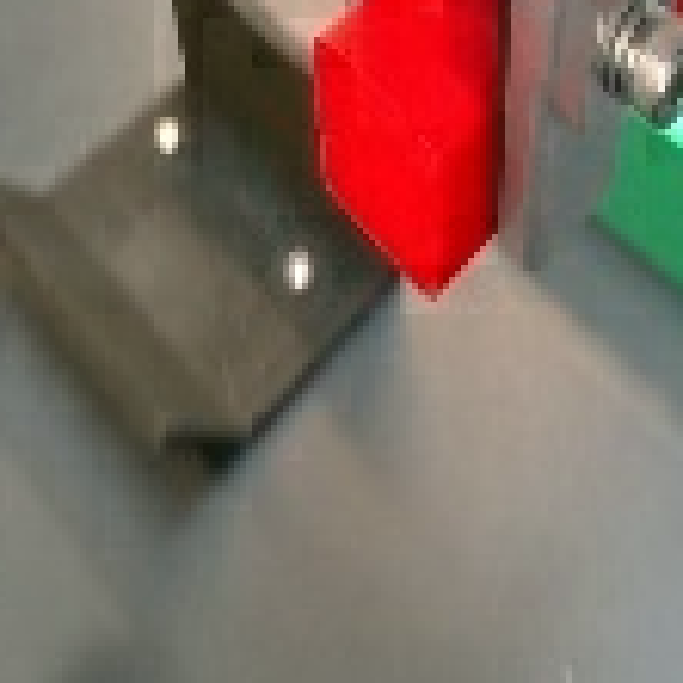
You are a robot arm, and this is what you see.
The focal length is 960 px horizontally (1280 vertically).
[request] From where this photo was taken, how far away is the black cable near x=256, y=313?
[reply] I can't see the black cable here.
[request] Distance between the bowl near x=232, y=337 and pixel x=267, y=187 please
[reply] I don't see a bowl.
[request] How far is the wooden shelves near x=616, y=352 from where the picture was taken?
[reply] I can't see the wooden shelves here.
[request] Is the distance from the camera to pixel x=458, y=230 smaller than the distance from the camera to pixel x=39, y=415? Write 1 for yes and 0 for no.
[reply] 1
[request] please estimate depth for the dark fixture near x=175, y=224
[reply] The camera is 14.5 inches from the dark fixture near x=175, y=224.
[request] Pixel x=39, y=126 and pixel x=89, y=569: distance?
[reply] Estimated: 6.2 inches.
